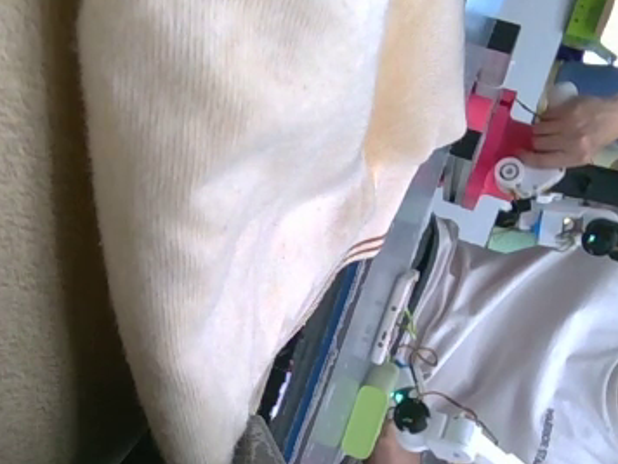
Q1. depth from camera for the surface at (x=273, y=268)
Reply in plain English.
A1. The estimated depth of the surface at (x=273, y=268) from the camera is 11.6 cm.

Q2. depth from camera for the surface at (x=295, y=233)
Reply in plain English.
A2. The estimated depth of the surface at (x=295, y=233) from the camera is 12.2 cm.

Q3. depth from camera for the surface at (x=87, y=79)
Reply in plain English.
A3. The estimated depth of the surface at (x=87, y=79) from the camera is 7.4 cm.

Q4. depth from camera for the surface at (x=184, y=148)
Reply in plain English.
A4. The estimated depth of the surface at (x=184, y=148) from the camera is 7.8 cm.

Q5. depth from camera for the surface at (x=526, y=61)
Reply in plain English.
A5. The estimated depth of the surface at (x=526, y=61) from the camera is 217.6 cm.

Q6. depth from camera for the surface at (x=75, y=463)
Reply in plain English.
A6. The estimated depth of the surface at (x=75, y=463) from the camera is 10.7 cm.

